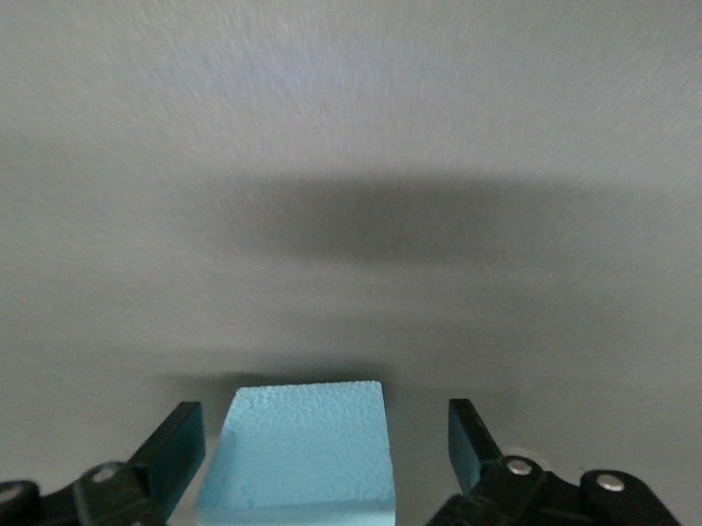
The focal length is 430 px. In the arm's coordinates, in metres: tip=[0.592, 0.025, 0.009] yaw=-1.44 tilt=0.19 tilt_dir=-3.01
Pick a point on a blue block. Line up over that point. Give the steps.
Blue block: pixel (301, 443)
Where the gripper would land: (329, 408)
Error right in the picture ~ -0.006 m
Error up in the picture ~ 0.012 m (measured parallel to the ground, though from here the point appears below the landing spot)
Picture right, in the arm's axes = (cos(yaw), sin(yaw)) = (cos(-1.44), sin(-1.44)) = (0.130, -0.991)
Picture up, in the arm's axes = (-sin(yaw), cos(yaw)) = (0.991, 0.130)
Move = error right * picture right + error up * picture up = -0.006 * (0.130, -0.991) + 0.012 * (0.991, 0.130) = (0.011, 0.008) m
Target = tip + move = (0.592, 0.025) + (0.011, 0.008) = (0.603, 0.033) m
Distance to move = sqrt(0.011**2 + 0.008**2) = 0.014 m
Lined up already (within 0.02 m)? 0.014 < 0.02, so yes
